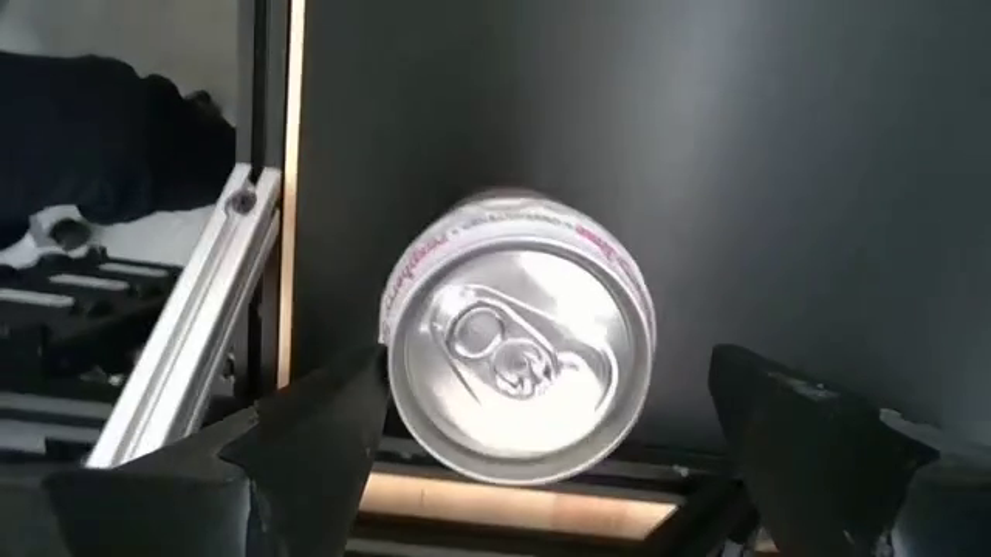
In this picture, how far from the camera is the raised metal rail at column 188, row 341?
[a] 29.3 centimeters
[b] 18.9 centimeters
b

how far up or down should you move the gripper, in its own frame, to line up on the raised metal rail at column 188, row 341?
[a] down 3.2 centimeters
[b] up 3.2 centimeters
a

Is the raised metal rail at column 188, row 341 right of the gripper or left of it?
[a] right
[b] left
b

